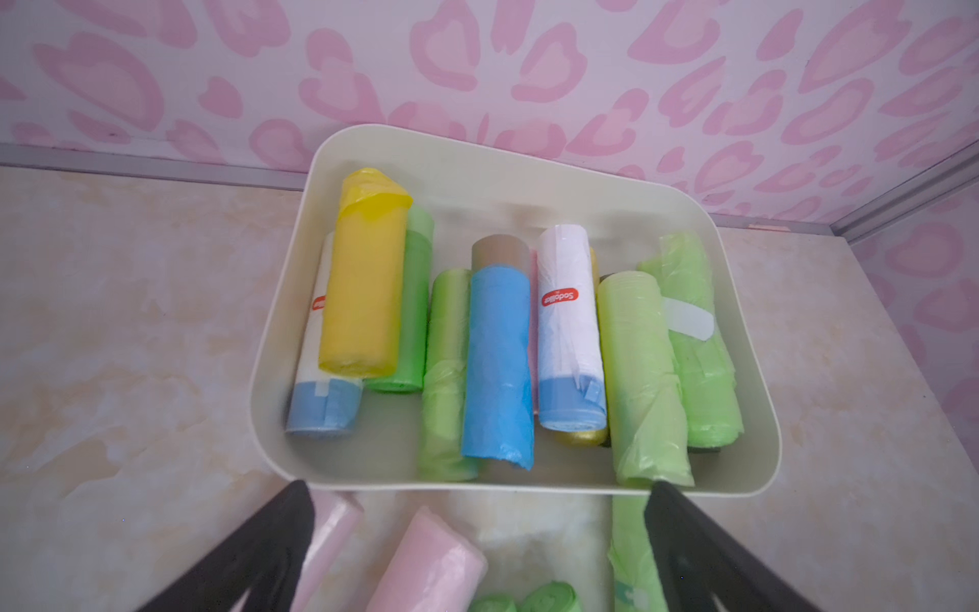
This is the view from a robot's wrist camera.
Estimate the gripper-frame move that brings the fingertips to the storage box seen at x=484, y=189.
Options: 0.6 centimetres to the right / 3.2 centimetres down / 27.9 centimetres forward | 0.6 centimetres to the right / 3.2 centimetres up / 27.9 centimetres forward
0.6 centimetres to the right / 3.2 centimetres up / 27.9 centimetres forward

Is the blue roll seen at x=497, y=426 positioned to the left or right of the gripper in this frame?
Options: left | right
right

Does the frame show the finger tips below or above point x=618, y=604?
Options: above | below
above

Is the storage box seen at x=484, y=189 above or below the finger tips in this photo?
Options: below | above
above

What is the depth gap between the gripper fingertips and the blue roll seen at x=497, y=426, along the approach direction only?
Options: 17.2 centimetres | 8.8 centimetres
8.8 centimetres

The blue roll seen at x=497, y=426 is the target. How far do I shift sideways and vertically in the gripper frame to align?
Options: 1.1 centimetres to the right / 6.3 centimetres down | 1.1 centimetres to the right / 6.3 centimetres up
1.1 centimetres to the right / 6.3 centimetres down

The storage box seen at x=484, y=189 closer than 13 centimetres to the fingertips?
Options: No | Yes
No

